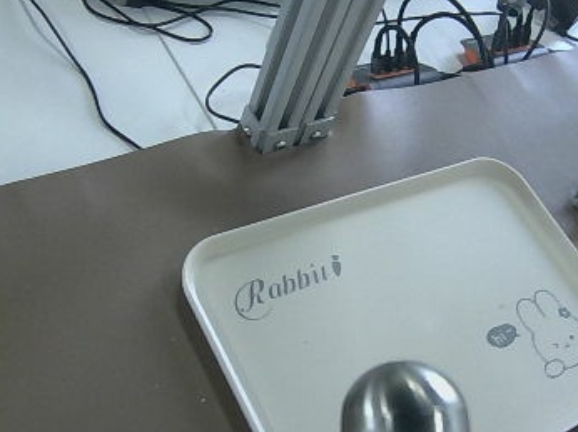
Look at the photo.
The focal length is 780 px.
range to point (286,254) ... 550 millimeters
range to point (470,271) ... 586 millimeters
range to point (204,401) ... 470 millimeters
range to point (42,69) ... 737 millimeters
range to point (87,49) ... 764 millimeters
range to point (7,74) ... 722 millimeters
